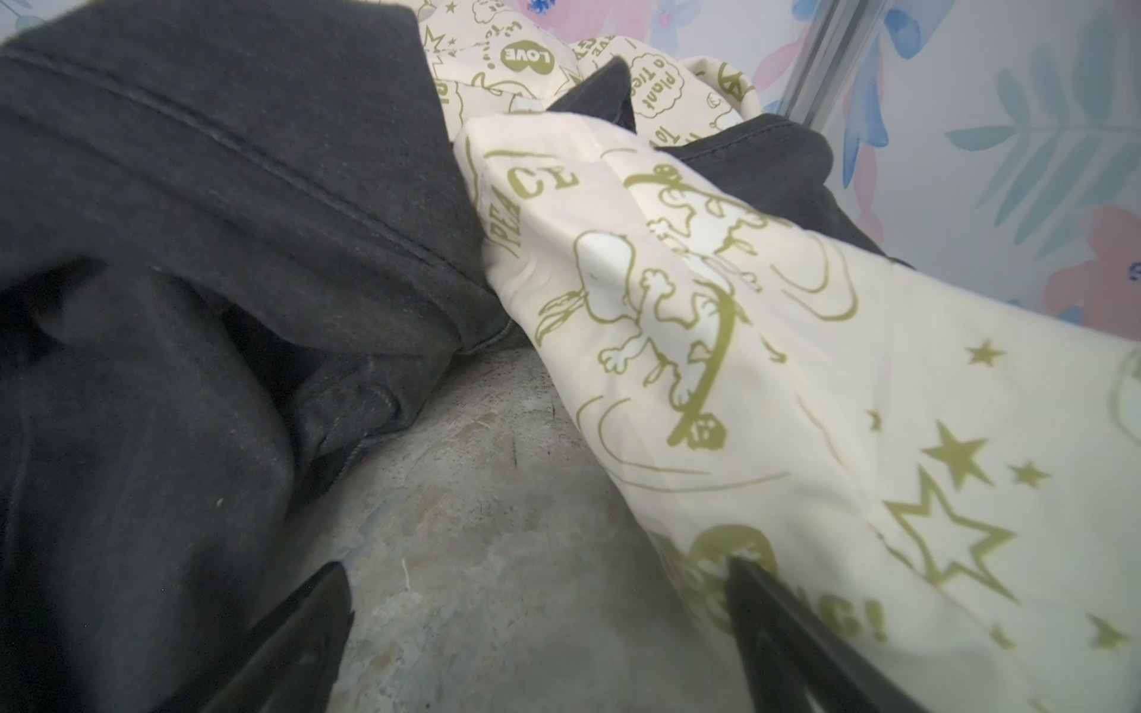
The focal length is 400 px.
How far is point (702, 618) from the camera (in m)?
0.10
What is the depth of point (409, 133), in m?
0.11
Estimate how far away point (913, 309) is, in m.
0.10
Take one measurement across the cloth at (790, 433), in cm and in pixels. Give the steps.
Actual span ~ 10.4 cm
Opposite edges: (708, 630), (866, 252)
Apparent span = sqrt((866 - 708)**2 + (630 - 252)**2) = 410 px
